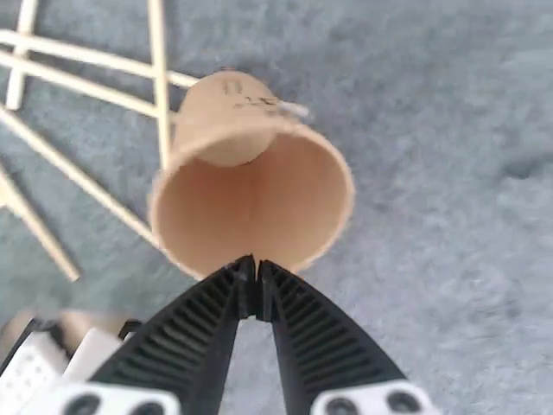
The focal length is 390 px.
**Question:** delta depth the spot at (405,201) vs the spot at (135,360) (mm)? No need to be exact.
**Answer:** 164mm

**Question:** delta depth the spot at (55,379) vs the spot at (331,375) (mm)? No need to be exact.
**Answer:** 150mm

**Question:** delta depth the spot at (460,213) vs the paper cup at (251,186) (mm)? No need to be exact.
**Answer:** 43mm

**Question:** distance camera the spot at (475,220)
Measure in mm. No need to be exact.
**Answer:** 260mm

